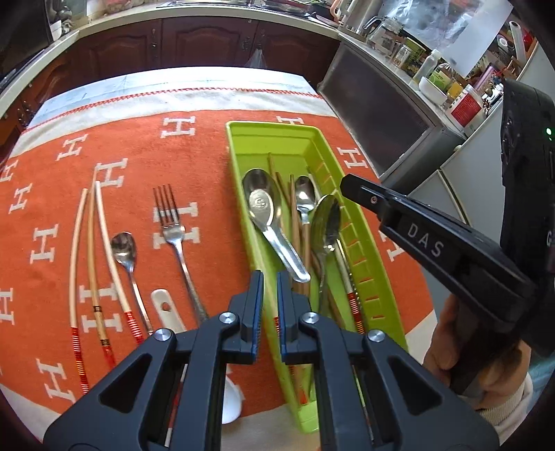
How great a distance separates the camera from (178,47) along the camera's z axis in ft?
1.84

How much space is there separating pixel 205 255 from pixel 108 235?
4.14 inches

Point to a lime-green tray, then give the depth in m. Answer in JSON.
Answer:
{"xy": [239, 180], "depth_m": 0.179}

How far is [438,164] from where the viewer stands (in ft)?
1.69

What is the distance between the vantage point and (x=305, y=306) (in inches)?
3.51

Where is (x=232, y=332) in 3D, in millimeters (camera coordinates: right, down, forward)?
(-16, 45, 74)

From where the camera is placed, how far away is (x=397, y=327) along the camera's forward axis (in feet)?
0.50

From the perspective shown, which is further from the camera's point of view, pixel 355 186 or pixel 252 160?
pixel 252 160

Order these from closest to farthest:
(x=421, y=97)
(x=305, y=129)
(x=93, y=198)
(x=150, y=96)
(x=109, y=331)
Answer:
1. (x=109, y=331)
2. (x=93, y=198)
3. (x=305, y=129)
4. (x=150, y=96)
5. (x=421, y=97)

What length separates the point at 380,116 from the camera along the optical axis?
0.62m

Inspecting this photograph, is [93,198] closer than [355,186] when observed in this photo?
No

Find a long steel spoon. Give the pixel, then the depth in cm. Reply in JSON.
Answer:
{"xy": [328, 222], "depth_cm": 20.9}

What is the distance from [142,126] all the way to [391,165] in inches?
27.53

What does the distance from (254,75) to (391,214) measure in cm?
43.9

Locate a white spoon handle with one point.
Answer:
(166, 305)

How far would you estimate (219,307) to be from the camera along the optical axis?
0.17 meters

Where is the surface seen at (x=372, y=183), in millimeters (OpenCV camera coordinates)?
(71, -24, 137)

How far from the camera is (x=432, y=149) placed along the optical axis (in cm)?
48.1

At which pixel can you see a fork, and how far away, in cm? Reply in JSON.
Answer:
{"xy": [173, 228], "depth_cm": 19.0}

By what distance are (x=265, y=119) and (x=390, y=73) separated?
1.822 ft

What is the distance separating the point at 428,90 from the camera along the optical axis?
0.44 m

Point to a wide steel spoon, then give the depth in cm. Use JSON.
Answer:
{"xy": [260, 201], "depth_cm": 21.4}

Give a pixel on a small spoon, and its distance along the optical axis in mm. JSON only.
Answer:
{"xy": [123, 244], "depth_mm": 159}
